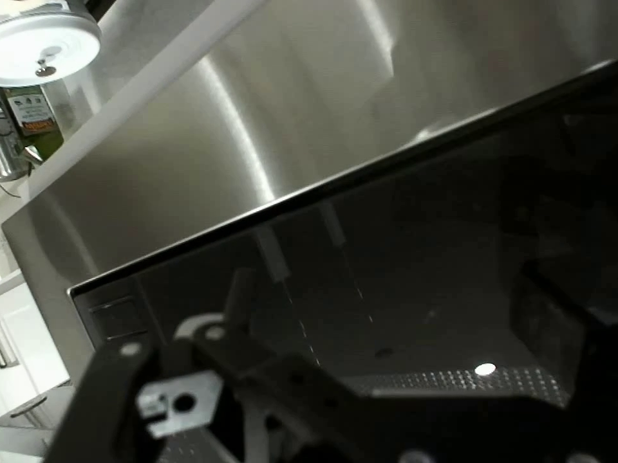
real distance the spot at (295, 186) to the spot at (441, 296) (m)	0.076
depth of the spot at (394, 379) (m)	0.205
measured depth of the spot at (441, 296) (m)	0.181
